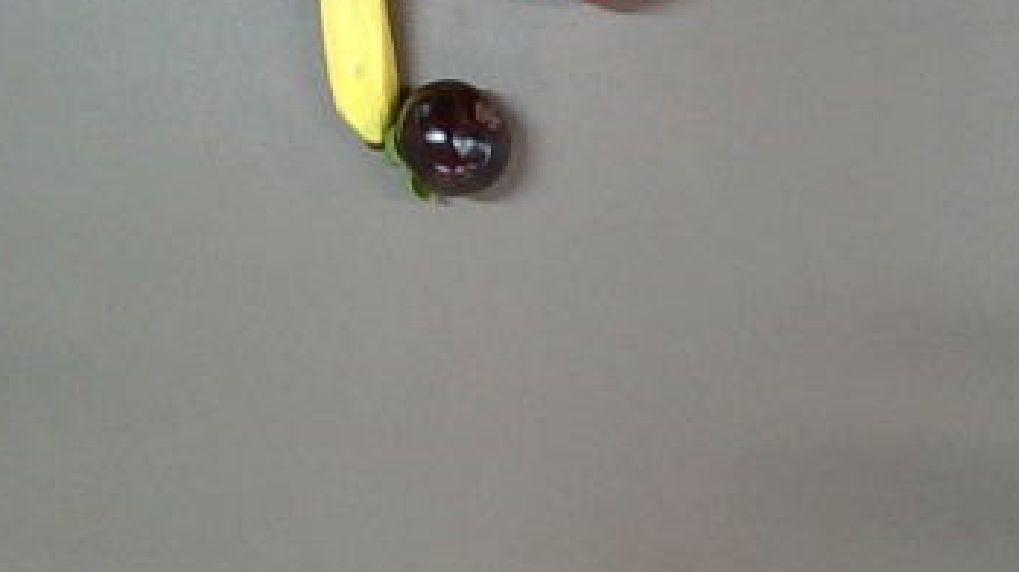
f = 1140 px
<question>Could you tell me whether the dark round fruit at [451, 126] would fit into a gap 1 inch wide? Answer yes or no.</question>
<answer>no</answer>
<question>What's the camera depth reading for the dark round fruit at [451, 126]?</question>
<answer>22.7 inches</answer>
